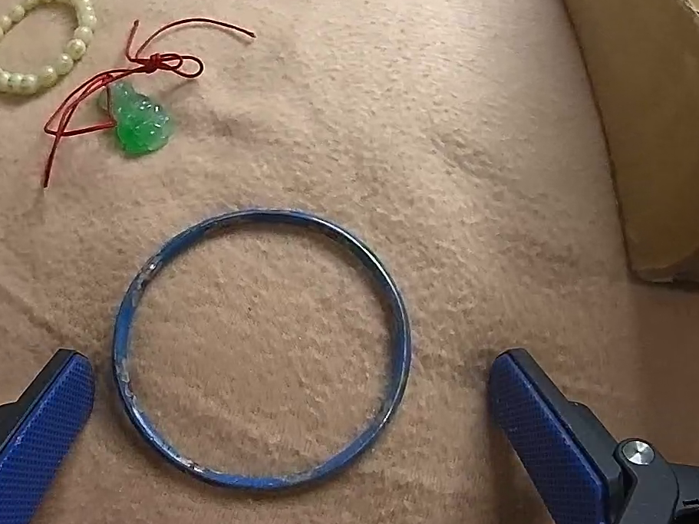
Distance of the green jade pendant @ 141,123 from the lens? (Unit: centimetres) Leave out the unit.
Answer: 13.7
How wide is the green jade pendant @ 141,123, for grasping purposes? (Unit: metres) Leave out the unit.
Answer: 0.016
